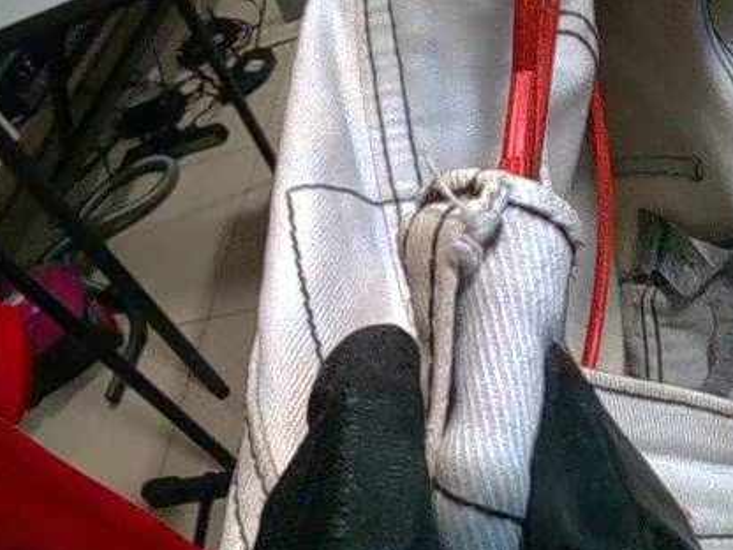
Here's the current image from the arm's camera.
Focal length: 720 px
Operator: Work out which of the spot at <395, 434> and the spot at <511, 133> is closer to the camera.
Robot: the spot at <395, 434>
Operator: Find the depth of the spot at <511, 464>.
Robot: ~0.064 m
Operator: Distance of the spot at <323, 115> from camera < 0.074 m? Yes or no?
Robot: no
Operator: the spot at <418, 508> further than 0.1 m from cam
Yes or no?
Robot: no
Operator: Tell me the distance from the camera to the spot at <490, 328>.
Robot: ~0.068 m
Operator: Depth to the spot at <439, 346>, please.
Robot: ~0.069 m
